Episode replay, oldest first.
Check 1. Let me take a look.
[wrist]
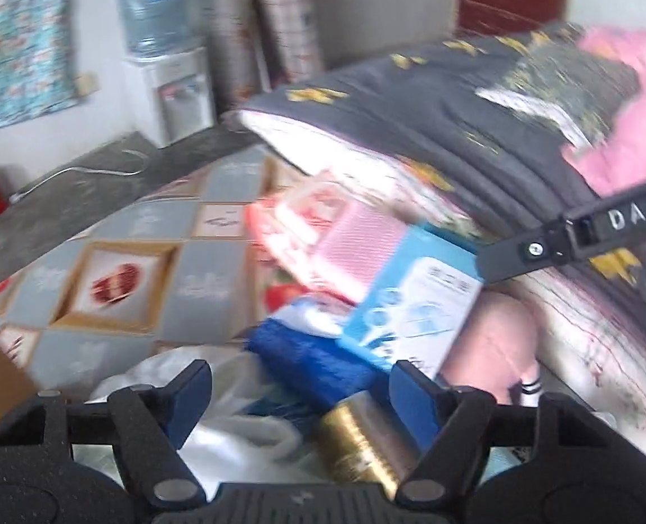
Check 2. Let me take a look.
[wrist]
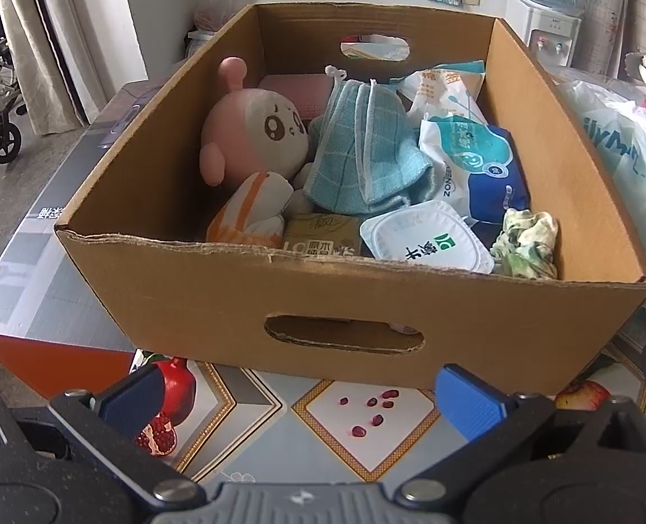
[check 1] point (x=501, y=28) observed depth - 228.7 centimetres
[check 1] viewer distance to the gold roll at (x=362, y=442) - 23.3 centimetres
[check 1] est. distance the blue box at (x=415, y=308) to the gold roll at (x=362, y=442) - 10.2 centimetres
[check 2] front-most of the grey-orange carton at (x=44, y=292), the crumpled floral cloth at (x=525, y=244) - the crumpled floral cloth
